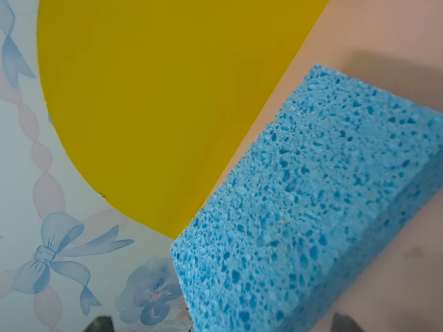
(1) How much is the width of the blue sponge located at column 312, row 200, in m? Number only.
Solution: 0.074
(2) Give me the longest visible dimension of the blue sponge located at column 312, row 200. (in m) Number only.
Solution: 0.120
